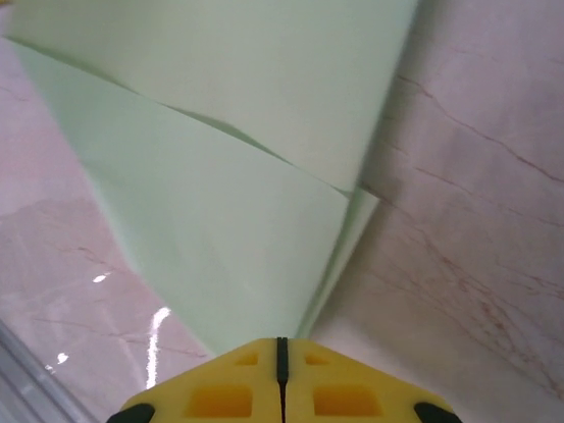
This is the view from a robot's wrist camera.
Query: Taking the spot at (79, 308) as the closer one, how much farther is the spot at (6, 367), in inches?
Result: 3.1 in
Query: What's the distance to the sheet located at (211, 189) from the camera position, in inches?
Result: 4.5 in
Query: More than 2 in between the camera and the spot at (526, 216)? (Y/N)
Result: Y
Query: Please tell me the depth of the spot at (358, 269) as seen from the camera. [inches]
Result: 3.9 in
